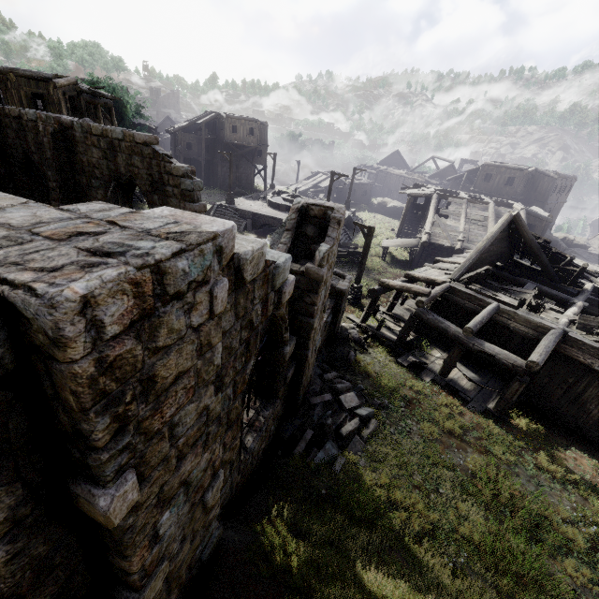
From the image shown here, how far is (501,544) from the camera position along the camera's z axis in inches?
272

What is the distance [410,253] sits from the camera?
2795 cm

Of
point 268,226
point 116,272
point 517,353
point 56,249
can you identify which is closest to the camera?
point 116,272

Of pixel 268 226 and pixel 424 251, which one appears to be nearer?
pixel 424 251

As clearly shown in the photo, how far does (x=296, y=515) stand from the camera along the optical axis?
20.4 feet

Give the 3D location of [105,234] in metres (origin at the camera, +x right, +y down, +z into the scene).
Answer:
(-1.26, -0.42, 1.95)

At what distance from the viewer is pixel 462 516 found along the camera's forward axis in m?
7.43

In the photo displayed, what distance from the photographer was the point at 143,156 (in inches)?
508

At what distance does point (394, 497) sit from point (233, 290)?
23.0ft

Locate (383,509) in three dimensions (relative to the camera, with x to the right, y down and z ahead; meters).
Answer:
(1.90, 4.77, 6.79)

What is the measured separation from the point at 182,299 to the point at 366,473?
777cm

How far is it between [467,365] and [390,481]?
8293 mm

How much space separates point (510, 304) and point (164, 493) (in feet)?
47.2

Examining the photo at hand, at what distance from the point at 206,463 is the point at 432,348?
1377 cm

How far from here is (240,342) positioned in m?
4.09

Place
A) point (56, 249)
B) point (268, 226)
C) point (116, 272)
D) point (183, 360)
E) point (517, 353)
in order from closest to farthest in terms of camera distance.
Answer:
point (116, 272), point (56, 249), point (183, 360), point (517, 353), point (268, 226)

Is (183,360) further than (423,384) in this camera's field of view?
No

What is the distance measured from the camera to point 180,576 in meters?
3.50

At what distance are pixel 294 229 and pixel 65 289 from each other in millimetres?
6223

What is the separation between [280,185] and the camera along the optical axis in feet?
204

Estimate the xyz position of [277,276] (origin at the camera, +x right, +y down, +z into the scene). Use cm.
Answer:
(-34, -35, 461)

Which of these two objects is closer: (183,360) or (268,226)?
(183,360)

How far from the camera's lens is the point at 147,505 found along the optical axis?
2379mm
